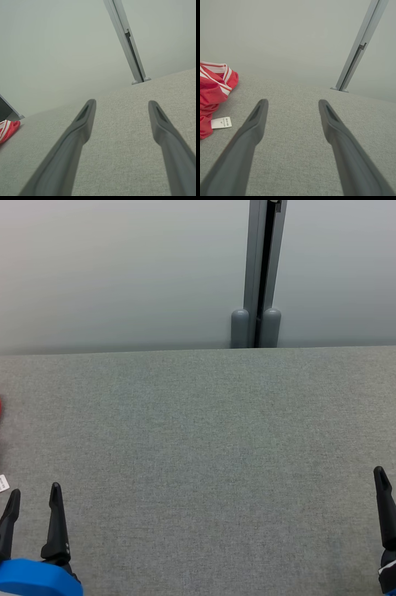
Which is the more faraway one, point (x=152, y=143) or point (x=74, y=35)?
Point (x=74, y=35) is further.
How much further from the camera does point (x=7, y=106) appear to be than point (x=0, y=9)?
by 162.9 cm
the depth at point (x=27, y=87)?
Close to 98.9 cm.
